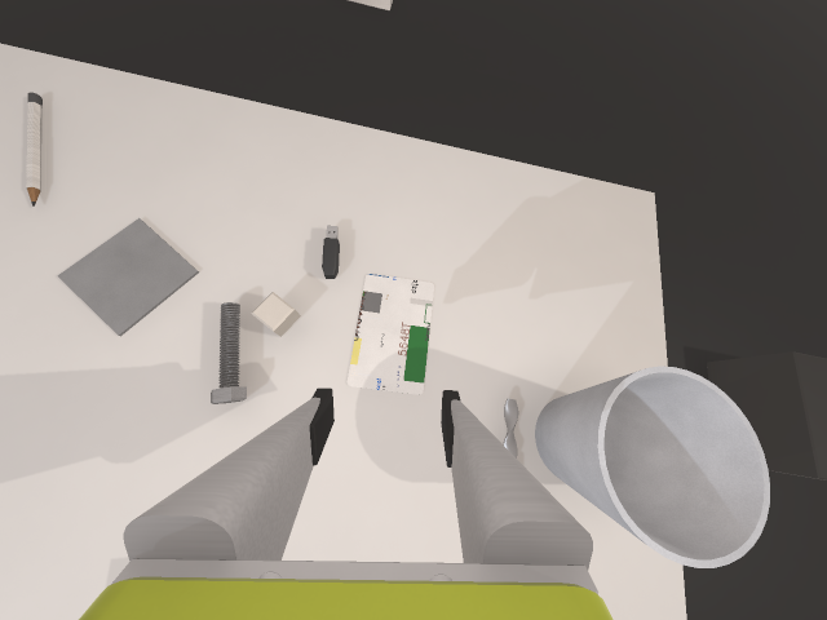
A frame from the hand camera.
- Teleop check — nudging the hand 7 cm forward, would it still be short of the cup at (663, 463)? Write 1 for yes and 0 for no.
- 0
- In the end effector's frame, what is the left/right and up/down move toward the pencil at (34, 146) (centimetres)?
- Left by 27.5 cm / up by 13.6 cm.
- what's the forward distance to the block at (275, 314) from the fingertips along the gripper's pointing direction
In centimetres, please.
- Around 7.2 cm.
- what's the side-to-side gap from the fingers to the block at (275, 314)
In centimetres, please.
- Left by 7.9 cm.
